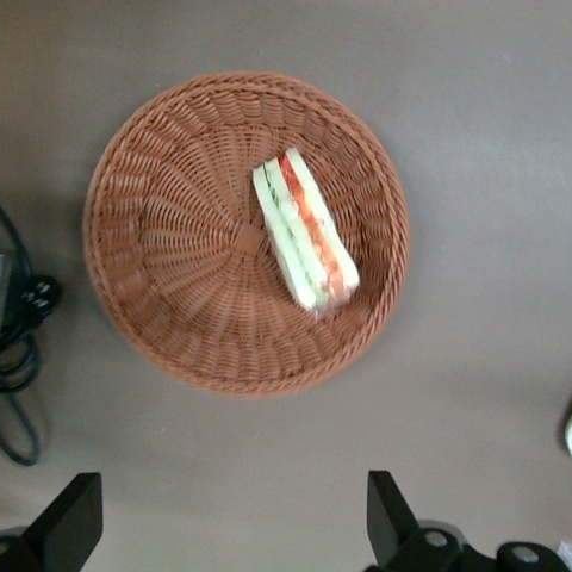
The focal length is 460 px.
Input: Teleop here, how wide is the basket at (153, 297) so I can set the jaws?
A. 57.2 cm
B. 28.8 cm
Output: B.
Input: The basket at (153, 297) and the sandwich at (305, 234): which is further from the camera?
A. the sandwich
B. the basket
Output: B.
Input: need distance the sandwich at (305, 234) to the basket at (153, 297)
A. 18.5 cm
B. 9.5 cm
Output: A.
